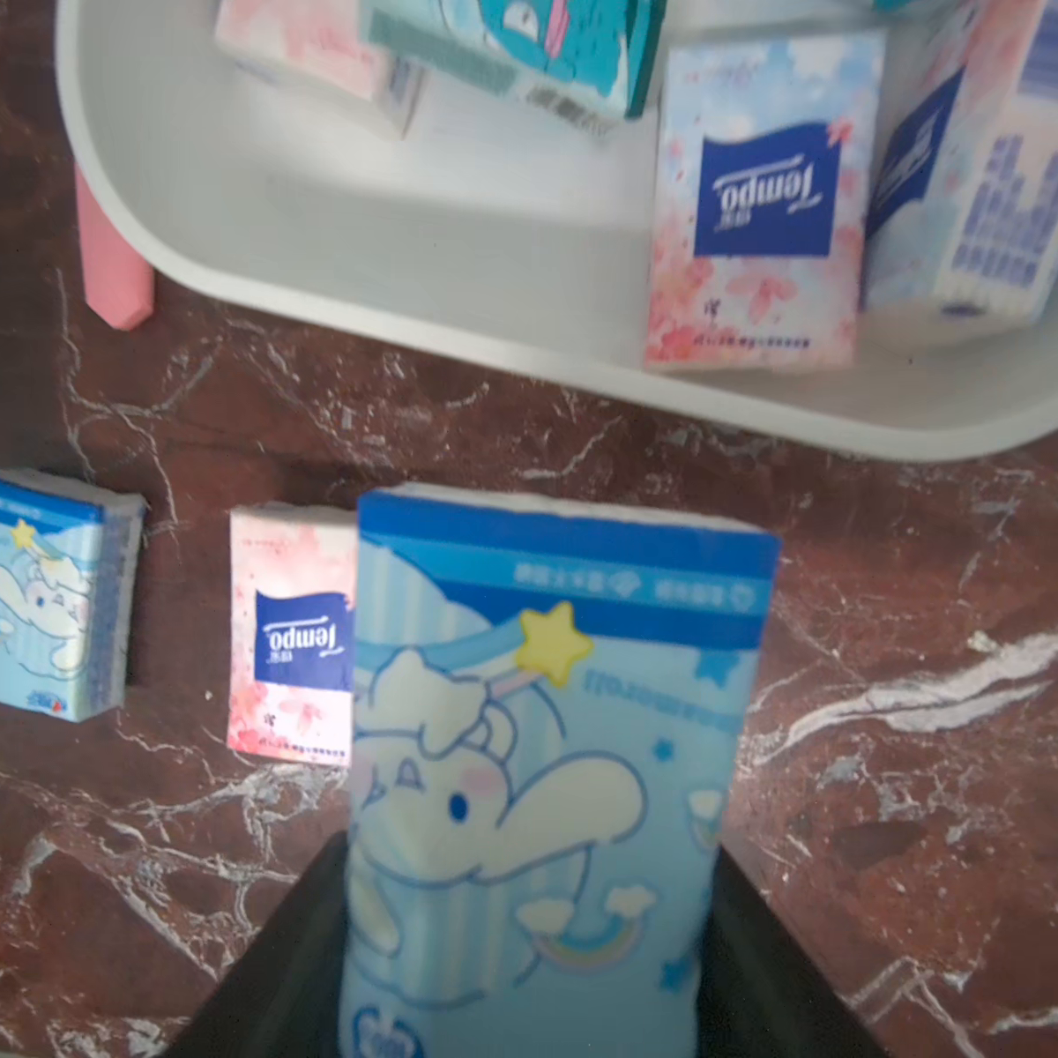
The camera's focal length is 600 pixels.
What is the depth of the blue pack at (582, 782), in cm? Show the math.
Actual size ≈ 4.7 cm
Edge pixels: (350, 769), (729, 791)
Apparent size = √((729 − 350)² + (791 − 769)²) = 380 px
Distance = focal length × actual size / apparent size = 600 × 4.7 / 380 = 7.4 cm
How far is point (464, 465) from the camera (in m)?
0.201
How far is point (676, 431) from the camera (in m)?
0.190
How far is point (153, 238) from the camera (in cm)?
13.8
